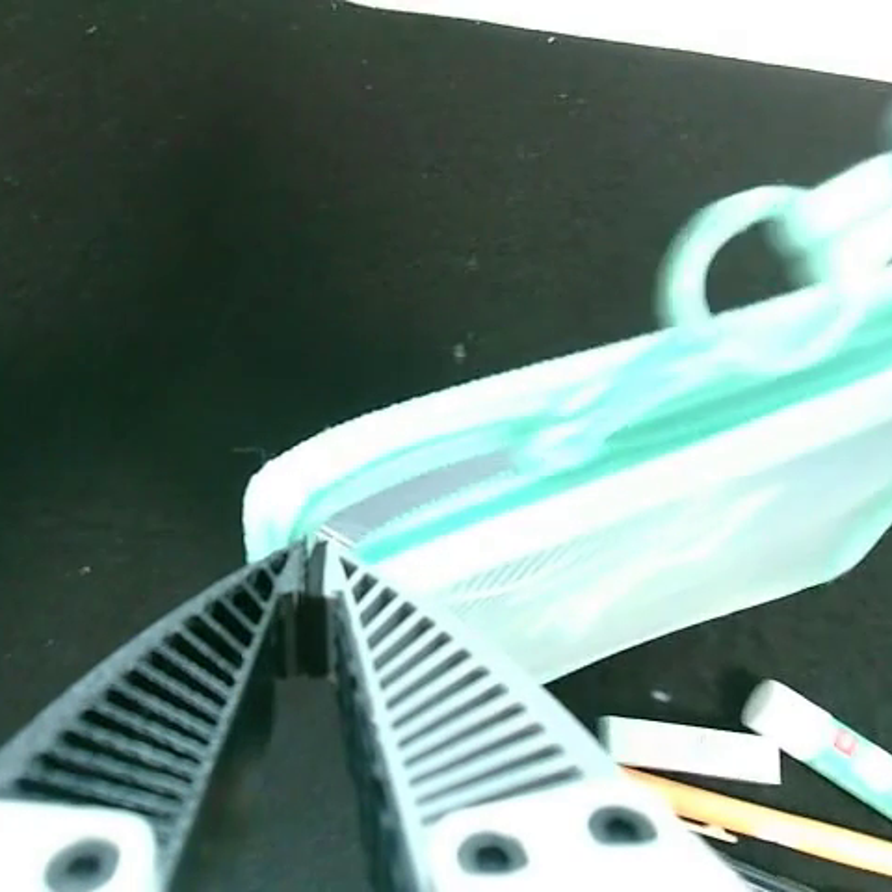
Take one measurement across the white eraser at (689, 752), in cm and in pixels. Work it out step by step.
Physical size ~ 1.3 cm
Edge pixels: (687, 771), (692, 727)
Size in pixels = sqrt((692 - 687)**2 + (771 - 727)**2) = 44 px
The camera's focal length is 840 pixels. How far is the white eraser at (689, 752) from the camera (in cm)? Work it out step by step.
Distance from the camera = focal length * physical size / size in pixels = 840 * 1.3 / 44 = 24.8 cm
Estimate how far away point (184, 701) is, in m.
0.096
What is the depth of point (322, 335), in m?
0.270
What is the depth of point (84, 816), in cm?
7.3
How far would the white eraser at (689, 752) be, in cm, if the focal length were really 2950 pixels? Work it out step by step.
Distance from the camera = focal length * physical size / size in pixels = 2950 * 1.3 / 44 = 87.2 cm
